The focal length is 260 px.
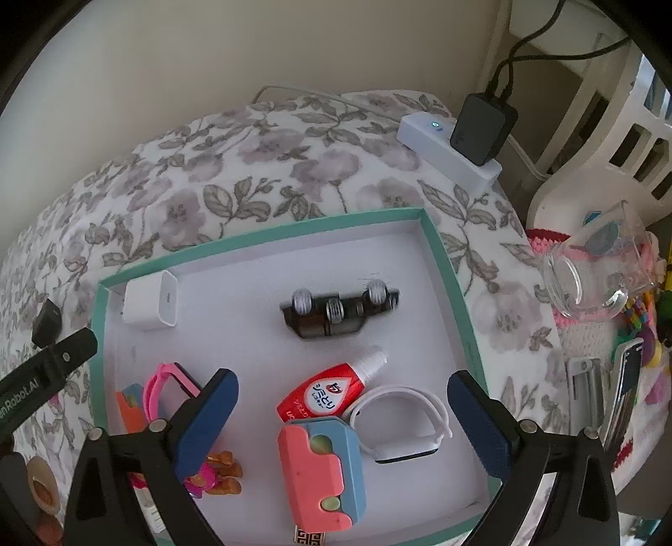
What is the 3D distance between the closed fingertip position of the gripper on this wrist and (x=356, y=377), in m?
0.017

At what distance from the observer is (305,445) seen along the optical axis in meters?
0.111

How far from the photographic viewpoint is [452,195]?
0.216 metres

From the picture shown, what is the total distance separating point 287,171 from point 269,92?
0.201 metres

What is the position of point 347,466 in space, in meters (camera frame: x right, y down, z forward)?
(0.004, 0.085, 0.110)

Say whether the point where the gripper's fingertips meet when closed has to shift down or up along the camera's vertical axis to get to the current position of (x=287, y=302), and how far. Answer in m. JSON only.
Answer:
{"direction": "up", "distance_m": 0.032}

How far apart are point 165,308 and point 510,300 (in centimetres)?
26.9

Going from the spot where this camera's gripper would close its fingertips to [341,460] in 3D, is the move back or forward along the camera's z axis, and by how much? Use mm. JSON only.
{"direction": "back", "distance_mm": 18}

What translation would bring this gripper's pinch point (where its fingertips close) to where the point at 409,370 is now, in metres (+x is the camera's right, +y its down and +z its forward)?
(0.044, 0.012, 0.032)

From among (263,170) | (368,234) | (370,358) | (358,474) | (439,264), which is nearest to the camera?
(358,474)

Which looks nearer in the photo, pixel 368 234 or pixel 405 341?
pixel 405 341

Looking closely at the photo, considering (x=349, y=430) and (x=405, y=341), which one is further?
(x=405, y=341)

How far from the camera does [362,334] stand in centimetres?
16.9

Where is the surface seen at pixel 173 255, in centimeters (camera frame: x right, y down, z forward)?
(-12.5, -3.0, 16.3)

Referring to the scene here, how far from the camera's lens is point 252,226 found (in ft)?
0.671

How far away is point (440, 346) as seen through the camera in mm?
166

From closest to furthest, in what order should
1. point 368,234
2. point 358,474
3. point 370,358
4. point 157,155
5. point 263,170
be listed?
point 358,474
point 370,358
point 368,234
point 263,170
point 157,155

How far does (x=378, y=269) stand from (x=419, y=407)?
100 millimetres

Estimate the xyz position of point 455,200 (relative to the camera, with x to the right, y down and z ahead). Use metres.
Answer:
(0.108, -0.089, 0.214)

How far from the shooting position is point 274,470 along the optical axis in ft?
0.450

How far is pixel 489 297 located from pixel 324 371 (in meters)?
0.138

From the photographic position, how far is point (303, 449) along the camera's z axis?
4.33 inches

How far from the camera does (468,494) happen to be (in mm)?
127

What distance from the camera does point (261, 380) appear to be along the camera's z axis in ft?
0.520

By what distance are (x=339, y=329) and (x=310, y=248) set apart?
7.3cm

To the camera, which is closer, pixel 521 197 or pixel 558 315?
pixel 558 315
